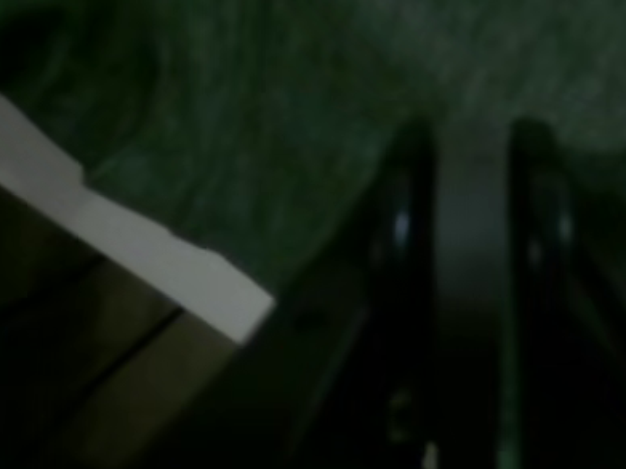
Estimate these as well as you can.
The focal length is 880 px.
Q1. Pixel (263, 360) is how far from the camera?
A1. 79 millimeters

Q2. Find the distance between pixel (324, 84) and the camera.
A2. 178 millimeters

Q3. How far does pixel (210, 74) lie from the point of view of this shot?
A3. 185 millimeters

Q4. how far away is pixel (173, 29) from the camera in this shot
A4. 185 millimeters

